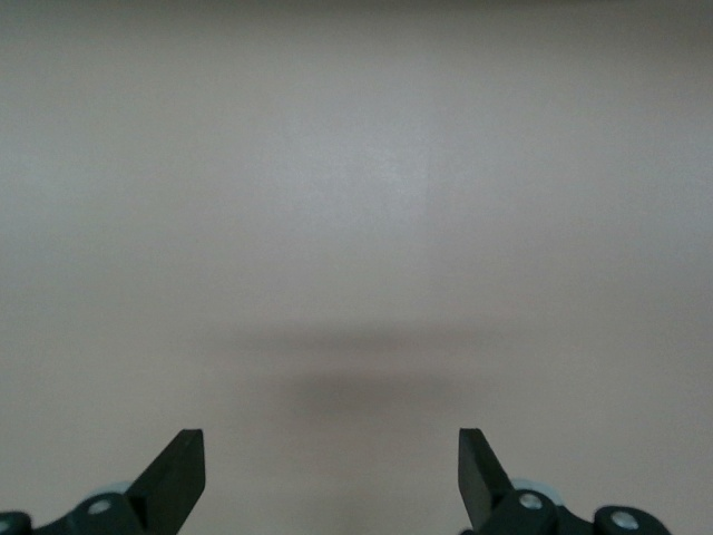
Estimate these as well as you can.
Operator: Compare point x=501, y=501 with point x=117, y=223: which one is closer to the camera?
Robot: Point x=501, y=501
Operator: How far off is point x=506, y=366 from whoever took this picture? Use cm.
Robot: 60.1 cm
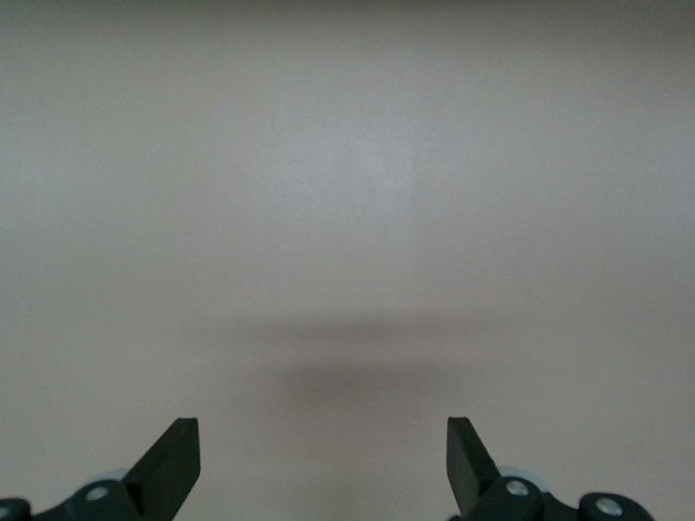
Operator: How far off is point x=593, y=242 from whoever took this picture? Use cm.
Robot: 58.0 cm
